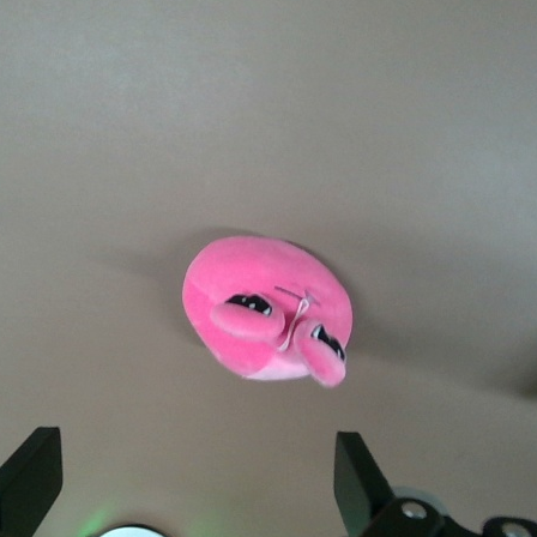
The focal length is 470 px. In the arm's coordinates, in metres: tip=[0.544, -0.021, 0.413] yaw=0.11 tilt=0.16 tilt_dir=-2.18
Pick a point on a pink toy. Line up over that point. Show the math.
Pink toy: at (267, 308)
Where the gripper would land: (244, 299)
Gap right in the picture ~ 0.019 m
Gap up in the picture ~ -0.006 m
Picture right, in the arm's axes = (cos(yaw), sin(yaw)) = (cos(0.11), sin(0.11)) = (0.994, 0.110)
Picture up, in the arm's axes = (-sin(yaw), cos(yaw)) = (-0.110, 0.994)
Move = gap right * picture right + gap up * picture up = 0.019 * (0.994, 0.110) + (-0.006) * (-0.110, 0.994) = (0.020, -0.004) m
Goal = tip + move = (0.544, -0.021) + (0.020, -0.004) = (0.564, -0.025) m
Distance to move = sqrt(0.020**2 + (-0.004)**2) = 0.02040 m
Already lined up (within 0.02 m)? 0.02040 >= 0.02, so no
